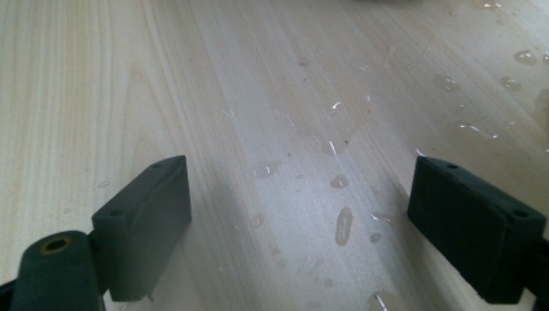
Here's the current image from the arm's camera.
How far away from the viewer does the point at 115,99 sit? Answer in centimeters. Round it.
13 centimetres
How far away from the viewer does the point at 285,161 sit? Answer in centimeters. Round it.
11 centimetres
How far away from the viewer does the point at 464,296 sit? Answer in centimeters. Round it.
9 centimetres
